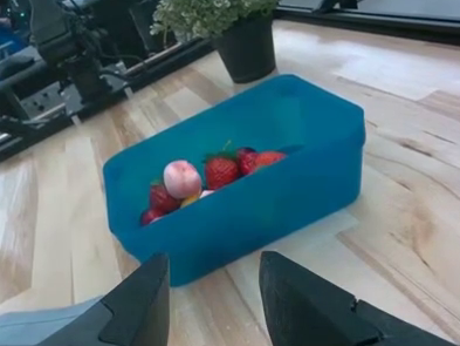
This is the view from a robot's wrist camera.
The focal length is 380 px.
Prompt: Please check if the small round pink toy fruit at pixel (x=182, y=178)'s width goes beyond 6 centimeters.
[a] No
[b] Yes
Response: a

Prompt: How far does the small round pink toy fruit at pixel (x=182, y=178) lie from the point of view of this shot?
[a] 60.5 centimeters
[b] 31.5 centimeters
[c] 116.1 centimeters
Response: b

